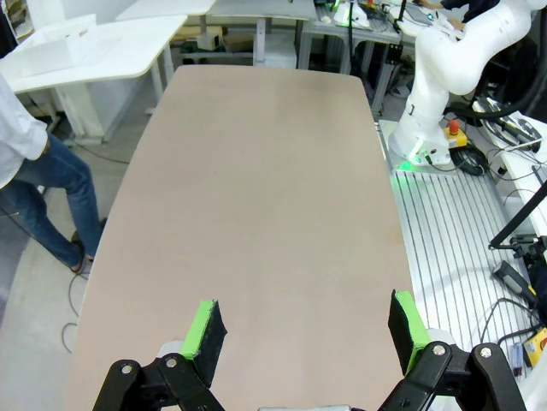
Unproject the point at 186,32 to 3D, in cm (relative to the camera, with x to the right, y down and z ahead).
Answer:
(-71.3, -145.5, 218.4)

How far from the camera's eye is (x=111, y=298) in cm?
48.3

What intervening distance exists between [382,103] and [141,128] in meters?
1.839

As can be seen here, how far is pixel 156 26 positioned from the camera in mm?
1192

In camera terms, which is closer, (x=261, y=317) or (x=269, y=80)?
(x=261, y=317)

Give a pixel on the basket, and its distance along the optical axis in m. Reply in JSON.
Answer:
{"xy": [69, 38], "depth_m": 0.932}

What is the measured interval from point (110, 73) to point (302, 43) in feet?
4.298

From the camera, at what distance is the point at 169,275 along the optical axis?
20.42 inches

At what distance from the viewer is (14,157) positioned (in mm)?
722

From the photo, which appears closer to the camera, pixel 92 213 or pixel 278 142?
pixel 278 142

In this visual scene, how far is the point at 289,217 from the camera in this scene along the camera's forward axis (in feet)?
1.988

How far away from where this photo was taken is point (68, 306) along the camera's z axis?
1.304m

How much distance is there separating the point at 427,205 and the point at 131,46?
125.0 cm

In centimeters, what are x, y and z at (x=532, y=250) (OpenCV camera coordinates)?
(76.4, 11.6, 68.1)

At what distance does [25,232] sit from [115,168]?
2.502 ft

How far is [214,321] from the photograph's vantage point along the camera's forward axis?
0.122 meters

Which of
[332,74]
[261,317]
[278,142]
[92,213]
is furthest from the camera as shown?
[92,213]

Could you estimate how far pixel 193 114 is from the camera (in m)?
0.780
